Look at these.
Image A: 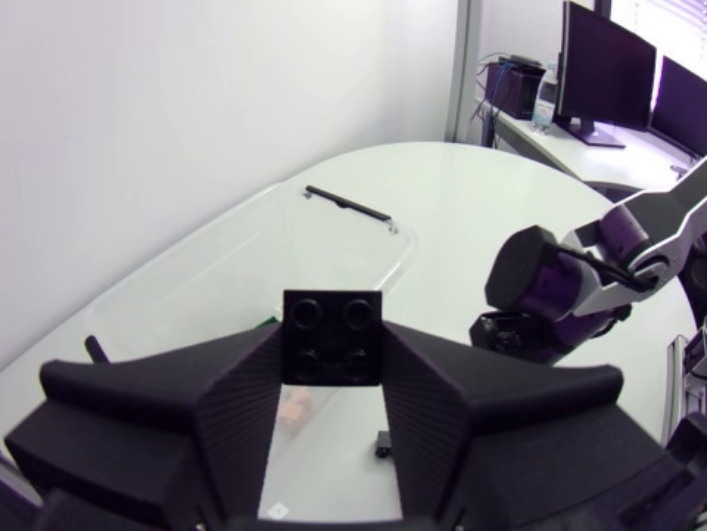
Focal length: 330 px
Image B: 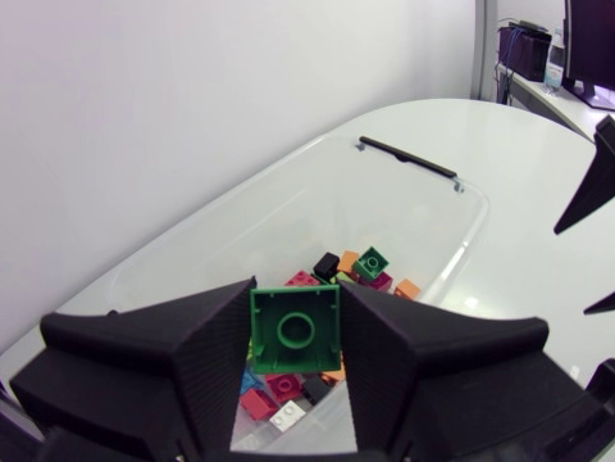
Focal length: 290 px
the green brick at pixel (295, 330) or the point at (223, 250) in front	green brick at pixel (295, 330)
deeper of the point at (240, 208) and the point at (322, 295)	point at (240, 208)
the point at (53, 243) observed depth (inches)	13.9
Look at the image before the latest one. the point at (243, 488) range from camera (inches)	2.4
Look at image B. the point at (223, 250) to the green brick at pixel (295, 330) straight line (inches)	7.0
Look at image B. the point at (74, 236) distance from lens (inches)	15.0
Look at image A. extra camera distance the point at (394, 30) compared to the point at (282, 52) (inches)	9.7
